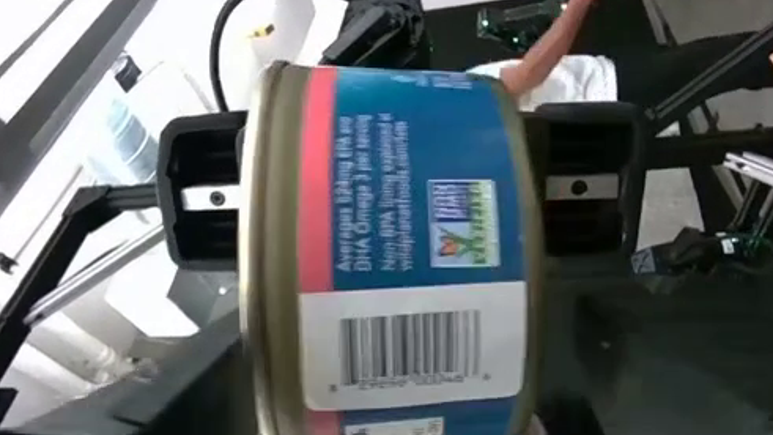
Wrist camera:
<question>Self-check: in my camera frame, up or down to aim at the blue-labelled can? Answer in JSON.</question>
<answer>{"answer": "up"}</answer>
<question>In which lateral direction, left or right, does the blue-labelled can sit relative to the gripper? Answer in JSON.</question>
<answer>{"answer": "left"}</answer>
